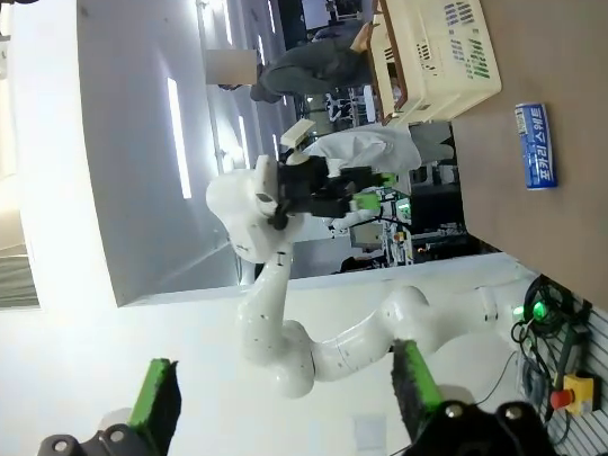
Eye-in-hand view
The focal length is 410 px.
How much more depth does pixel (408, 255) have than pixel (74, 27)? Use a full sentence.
The depth gap between pixel (74, 27) and the farther pixel (408, 255) is 132 cm.
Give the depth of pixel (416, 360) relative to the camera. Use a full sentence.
From the lens, pixel (416, 360) is about 13 cm away.
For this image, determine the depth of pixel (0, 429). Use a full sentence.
The distance between the lens and pixel (0, 429) is 215 cm.
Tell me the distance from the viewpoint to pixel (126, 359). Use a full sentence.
The distance between the lens and pixel (126, 359) is 205 cm.
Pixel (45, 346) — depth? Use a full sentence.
Pixel (45, 346) is at a depth of 206 cm.
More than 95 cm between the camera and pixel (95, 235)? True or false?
true
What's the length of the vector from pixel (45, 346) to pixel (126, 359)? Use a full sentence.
Pixel (45, 346) and pixel (126, 359) sit about 59 cm from each other.
